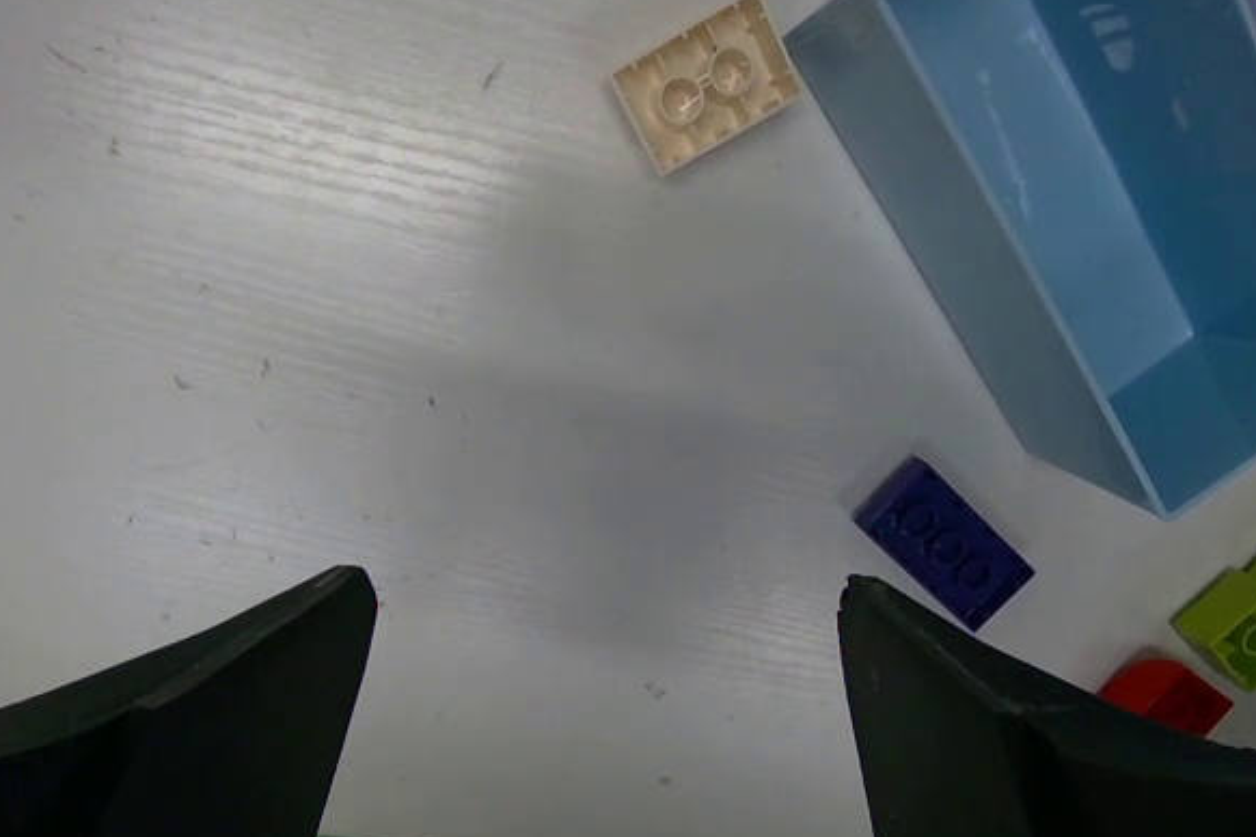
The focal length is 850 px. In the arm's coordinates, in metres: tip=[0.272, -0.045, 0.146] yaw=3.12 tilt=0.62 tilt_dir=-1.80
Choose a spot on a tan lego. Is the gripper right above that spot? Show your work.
Tan lego: at (708, 85)
Spot straight below the gripper: (555, 435)
Gap right in the image ≈ 0.043 m
Gap up in the image ≈ 0.103 m
Image right, in the arm's axes = (cos(yaw), sin(yaw)) = (cos(3.12), sin(3.12)) = (-1.000, 0.022)
Image up, in the arm's axes = (-sin(yaw), cos(yaw)) = (-0.022, -1.000)
Move = gap right · image right + gap up · image up = 0.043 · (-1.000, 0.022) + 0.103 · (-0.022, -1.000) = (-0.045, -0.102) m
Target = tip + move = (0.272, -0.045) + (-0.045, -0.102) = (0.227, -0.147) m
Distance to move = √((-0.045)² + (-0.102)²) = 0.111 m
Lined up (within 0.02 m)? 0.111 ≥ 0.02, so no
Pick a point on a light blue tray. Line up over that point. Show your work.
Light blue tray: at (954, 249)
Spot straight below the gripper: (555, 435)
Gap right in the image ≈ 0.113 m
Gap up in the image ≈ 0.059 m
Image right, in the arm's axes = (cos(yaw), sin(yaw)) = (cos(3.12), sin(3.12)) = (-1.000, 0.022)
Image up, in the arm's axes = (-sin(yaw), cos(yaw)) = (-0.022, -1.000)
Move = gap right · image right + gap up · image up = 0.113 · (-1.000, 0.022) + 0.059 · (-0.022, -1.000) = (-0.114, -0.057) m
Target = tip + move = (0.272, -0.045) + (-0.114, -0.057) = (0.158, -0.102) m
Distance to move = √((-0.114)² + (-0.057)²) = 0.127 m
Lined up before moving (within 0.02 m)? 0.127 ≥ 0.02, so no
